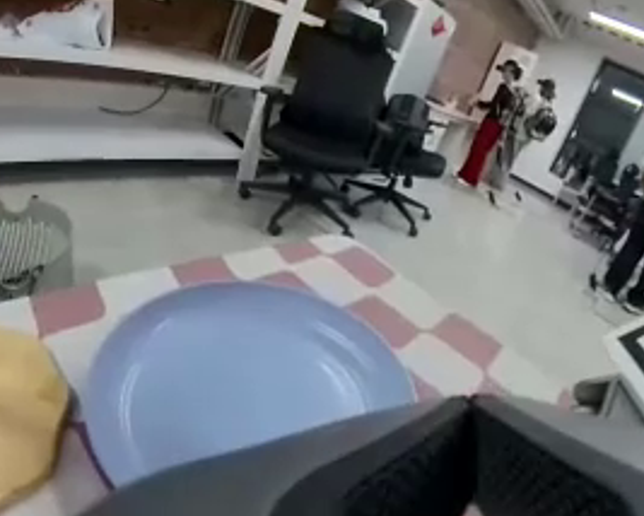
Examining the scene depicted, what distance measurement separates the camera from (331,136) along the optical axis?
2023 mm

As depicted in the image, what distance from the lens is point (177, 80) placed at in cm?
225.3

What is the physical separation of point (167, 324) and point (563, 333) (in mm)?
2015

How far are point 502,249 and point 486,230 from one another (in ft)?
1.05

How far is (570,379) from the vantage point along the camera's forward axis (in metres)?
1.37

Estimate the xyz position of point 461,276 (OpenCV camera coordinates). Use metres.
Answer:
(0.800, 0.116, 2.013)

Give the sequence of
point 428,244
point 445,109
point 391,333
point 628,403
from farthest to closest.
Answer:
point 445,109
point 428,244
point 391,333
point 628,403

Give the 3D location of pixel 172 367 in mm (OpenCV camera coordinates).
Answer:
(-126, 90, 313)

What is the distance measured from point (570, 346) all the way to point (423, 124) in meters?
1.64

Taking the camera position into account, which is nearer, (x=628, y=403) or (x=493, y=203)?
(x=628, y=403)

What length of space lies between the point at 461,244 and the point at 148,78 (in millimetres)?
2289

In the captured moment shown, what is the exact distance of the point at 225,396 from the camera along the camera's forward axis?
31.0 cm

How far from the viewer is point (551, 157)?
15.067 ft

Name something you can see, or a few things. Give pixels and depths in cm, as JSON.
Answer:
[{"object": "blue plate", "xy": [242, 379], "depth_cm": 32.7}]

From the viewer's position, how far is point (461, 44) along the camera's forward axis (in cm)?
363.6

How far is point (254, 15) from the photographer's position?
222.1 centimetres

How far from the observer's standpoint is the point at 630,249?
7.034 ft

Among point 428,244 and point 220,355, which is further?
point 428,244
